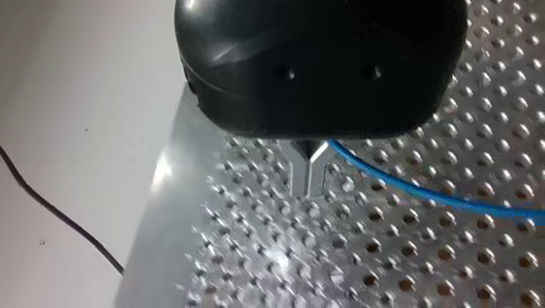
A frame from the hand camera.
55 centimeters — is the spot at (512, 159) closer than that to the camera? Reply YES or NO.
YES
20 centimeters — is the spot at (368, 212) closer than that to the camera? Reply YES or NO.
NO
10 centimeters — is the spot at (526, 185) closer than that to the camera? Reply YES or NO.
NO
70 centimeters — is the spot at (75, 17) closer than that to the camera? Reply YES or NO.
NO
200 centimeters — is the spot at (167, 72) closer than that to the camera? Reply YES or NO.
YES
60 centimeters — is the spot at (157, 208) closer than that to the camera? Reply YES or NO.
YES
